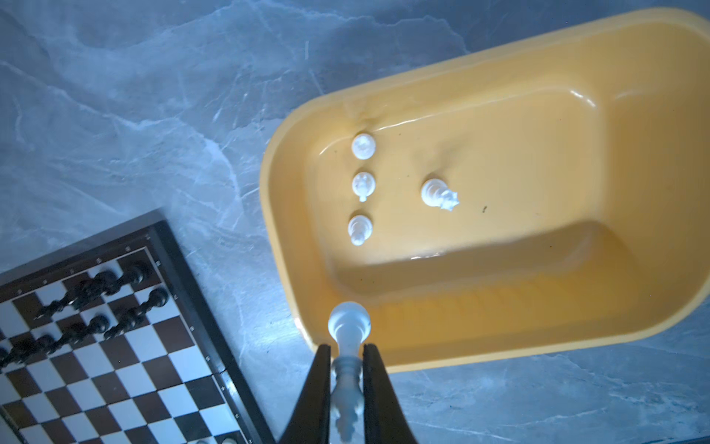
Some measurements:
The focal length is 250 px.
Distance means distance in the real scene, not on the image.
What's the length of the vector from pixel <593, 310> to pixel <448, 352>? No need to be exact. The distance from pixel <593, 310> to pixel <448, 352> is 10 cm.
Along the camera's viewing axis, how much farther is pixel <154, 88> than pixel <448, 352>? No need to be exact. Along the viewing axis, pixel <154, 88> lies beyond pixel <448, 352> by 4 cm.
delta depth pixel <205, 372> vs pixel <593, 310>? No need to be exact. The depth of pixel <205, 372> exceeds that of pixel <593, 310> by 7 cm.
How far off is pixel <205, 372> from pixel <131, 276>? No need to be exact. A straight line from pixel <131, 276> to pixel <205, 372> would be 11 cm long.
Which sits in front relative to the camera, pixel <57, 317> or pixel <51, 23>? Checking pixel <57, 317> against pixel <51, 23>, the one with less depth is pixel <51, 23>.
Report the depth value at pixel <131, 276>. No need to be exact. The estimated depth of pixel <131, 276> from the camera is 21 cm.
